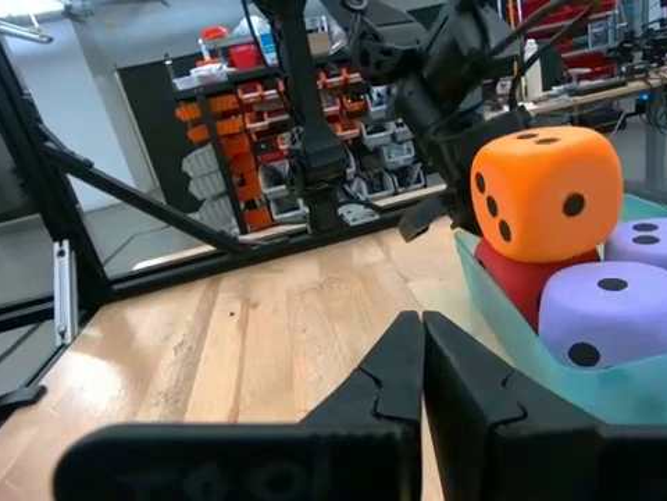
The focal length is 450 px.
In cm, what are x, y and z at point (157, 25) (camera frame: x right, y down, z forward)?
(-166.0, -213.7, 444.5)

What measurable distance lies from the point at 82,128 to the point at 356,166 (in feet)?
12.492

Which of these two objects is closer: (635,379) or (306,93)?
(635,379)

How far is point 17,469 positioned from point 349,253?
1.393ft

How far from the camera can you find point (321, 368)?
41.0cm

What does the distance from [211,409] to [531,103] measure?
2324 millimetres

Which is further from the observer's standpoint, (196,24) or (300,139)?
(196,24)

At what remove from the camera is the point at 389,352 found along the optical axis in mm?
81

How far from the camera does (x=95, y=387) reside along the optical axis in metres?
0.478

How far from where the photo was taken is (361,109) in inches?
85.22

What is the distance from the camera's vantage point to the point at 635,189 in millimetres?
2613

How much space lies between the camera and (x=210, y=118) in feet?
8.213

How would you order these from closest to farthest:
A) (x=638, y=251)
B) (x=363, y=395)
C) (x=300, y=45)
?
(x=363, y=395) < (x=638, y=251) < (x=300, y=45)

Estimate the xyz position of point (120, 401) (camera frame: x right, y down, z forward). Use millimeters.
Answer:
(-199, 142, 440)

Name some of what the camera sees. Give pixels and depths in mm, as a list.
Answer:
- purple foam die (614,313): 230 mm

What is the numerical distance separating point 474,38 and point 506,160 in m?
0.143

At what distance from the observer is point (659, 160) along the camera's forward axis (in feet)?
8.300

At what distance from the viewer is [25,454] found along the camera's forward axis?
401mm
